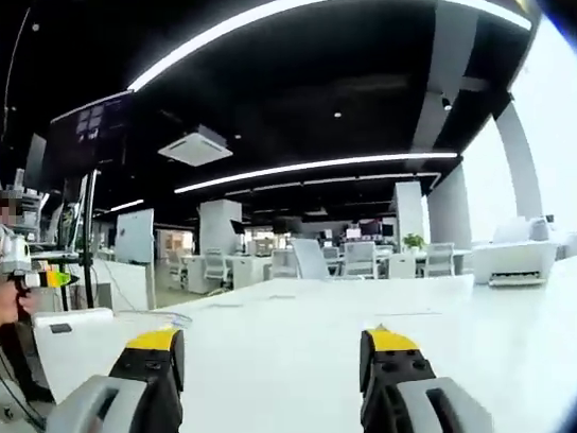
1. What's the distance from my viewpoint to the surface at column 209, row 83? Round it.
The depth is 216 cm.
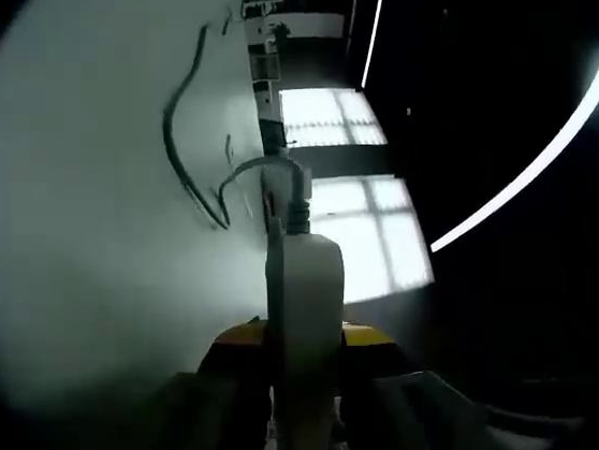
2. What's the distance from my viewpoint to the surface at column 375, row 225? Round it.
The depth is 294 cm.
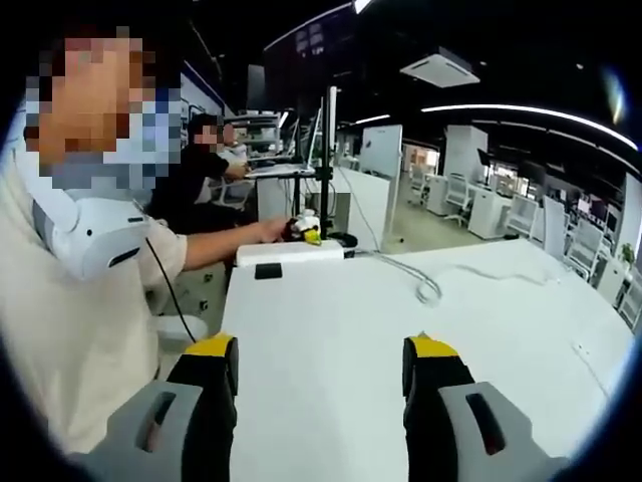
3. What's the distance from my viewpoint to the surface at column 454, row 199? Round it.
The depth is 319 cm.
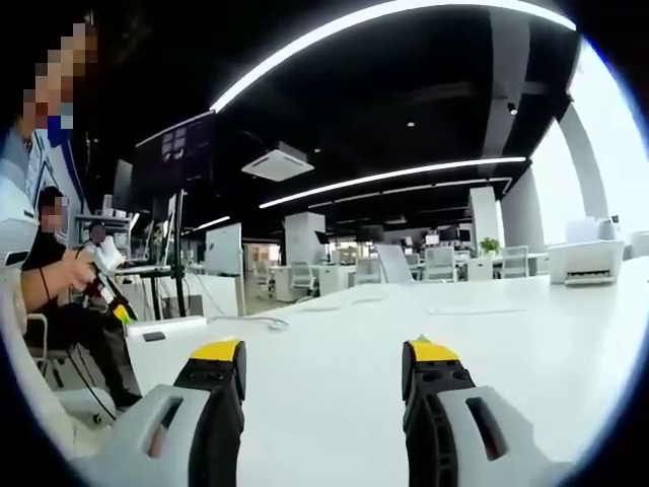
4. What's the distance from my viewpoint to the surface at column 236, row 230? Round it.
The depth is 240 cm.
